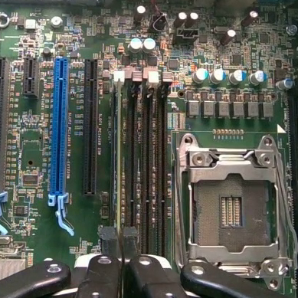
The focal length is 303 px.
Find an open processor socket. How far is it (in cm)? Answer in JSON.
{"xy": [230, 209], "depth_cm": 20.3}
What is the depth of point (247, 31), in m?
0.221
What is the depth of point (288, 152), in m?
0.212
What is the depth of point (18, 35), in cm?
21.5
